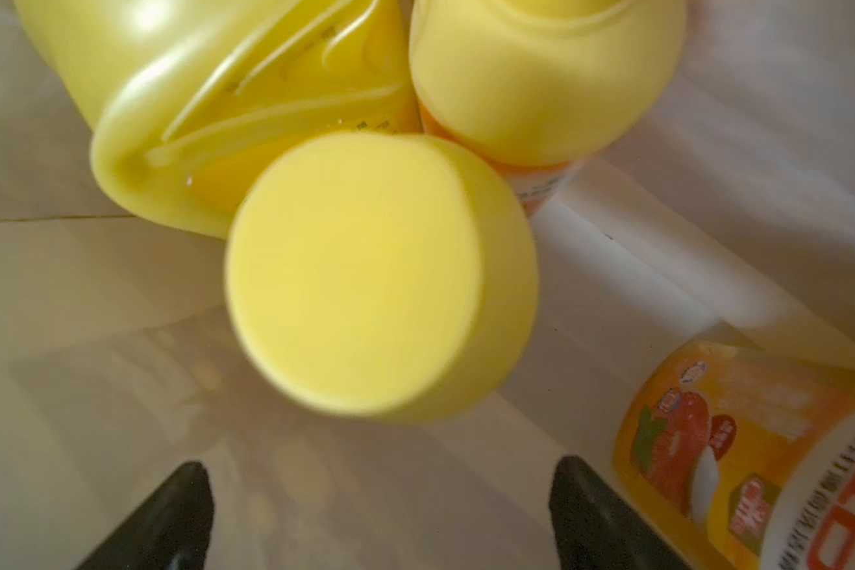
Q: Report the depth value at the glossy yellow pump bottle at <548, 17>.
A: I'd say 0.066 meters.
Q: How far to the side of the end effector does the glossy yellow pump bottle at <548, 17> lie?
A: About 0.025 meters right, I think.
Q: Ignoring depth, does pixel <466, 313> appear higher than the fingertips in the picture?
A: Yes.
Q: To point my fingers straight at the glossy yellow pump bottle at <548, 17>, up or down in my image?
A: Up, toward the glossy yellow pump bottle at <548, 17>.
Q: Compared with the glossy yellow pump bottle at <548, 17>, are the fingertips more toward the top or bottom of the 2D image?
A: The fingertips are closer to the bottom edge than the glossy yellow pump bottle at <548, 17>.
